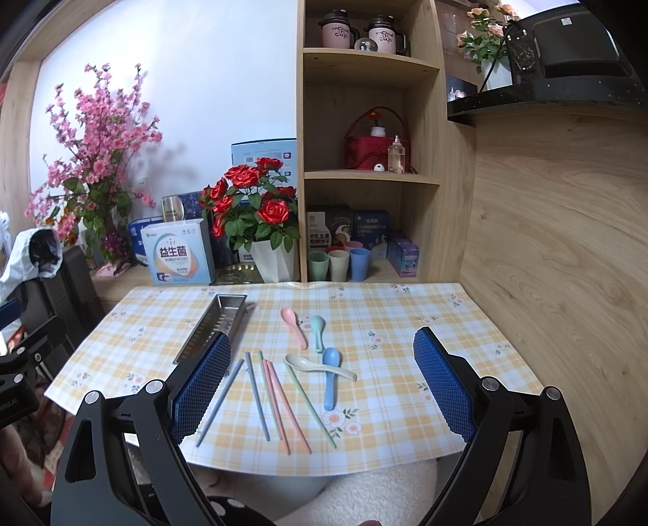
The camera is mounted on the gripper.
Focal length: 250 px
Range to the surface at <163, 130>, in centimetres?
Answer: 87.6 centimetres
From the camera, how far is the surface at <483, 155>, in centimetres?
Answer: 58.7 centimetres
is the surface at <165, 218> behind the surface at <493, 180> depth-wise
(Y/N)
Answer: Y
